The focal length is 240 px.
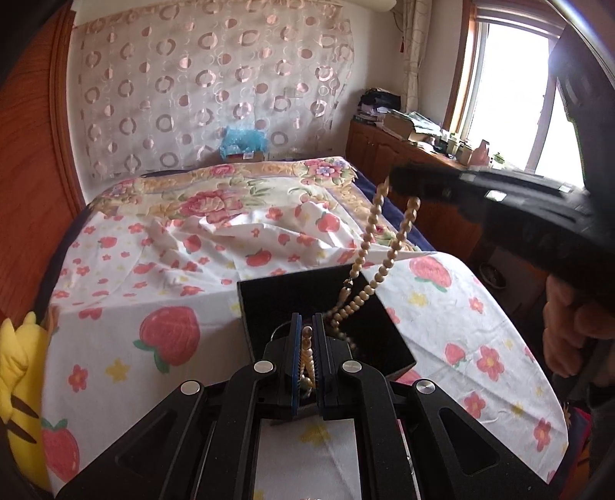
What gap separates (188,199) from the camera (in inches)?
37.44

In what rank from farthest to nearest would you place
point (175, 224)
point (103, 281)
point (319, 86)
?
point (319, 86), point (175, 224), point (103, 281)

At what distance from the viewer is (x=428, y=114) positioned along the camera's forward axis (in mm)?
1538

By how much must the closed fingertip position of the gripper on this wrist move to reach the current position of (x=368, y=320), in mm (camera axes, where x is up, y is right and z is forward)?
(-26, 64, 104)

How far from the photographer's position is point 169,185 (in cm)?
101.2

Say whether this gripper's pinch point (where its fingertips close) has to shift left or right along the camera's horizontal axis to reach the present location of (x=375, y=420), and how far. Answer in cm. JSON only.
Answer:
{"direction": "right", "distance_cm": 2.0}

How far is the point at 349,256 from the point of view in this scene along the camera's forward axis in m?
0.580

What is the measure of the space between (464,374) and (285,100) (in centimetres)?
204.6

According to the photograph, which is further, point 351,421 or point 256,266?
point 256,266

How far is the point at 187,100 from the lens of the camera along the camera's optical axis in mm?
1308

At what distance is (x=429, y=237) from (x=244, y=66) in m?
1.865

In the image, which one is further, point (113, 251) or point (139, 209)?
point (139, 209)

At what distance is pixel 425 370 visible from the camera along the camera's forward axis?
224 millimetres

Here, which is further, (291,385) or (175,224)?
(175,224)

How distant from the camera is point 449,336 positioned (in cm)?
26.0

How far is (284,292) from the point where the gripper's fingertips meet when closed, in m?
0.112

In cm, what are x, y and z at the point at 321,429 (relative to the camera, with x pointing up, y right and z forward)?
(-15.0, 1.3, 17.4)

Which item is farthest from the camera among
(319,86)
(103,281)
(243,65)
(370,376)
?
(319,86)

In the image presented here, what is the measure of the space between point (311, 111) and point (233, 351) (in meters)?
2.032

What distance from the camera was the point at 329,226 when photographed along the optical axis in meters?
0.730

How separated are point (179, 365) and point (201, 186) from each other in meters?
1.041

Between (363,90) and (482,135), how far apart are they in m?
1.131

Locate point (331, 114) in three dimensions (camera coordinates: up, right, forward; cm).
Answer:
(130.1, 21.3, 179.6)

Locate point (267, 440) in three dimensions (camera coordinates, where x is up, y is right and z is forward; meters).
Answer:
(-0.156, -0.034, 0.160)

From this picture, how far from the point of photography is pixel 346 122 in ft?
6.292

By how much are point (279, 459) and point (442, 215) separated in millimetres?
1529

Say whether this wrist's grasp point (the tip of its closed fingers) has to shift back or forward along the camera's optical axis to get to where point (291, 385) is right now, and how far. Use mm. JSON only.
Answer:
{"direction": "back", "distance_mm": 55}
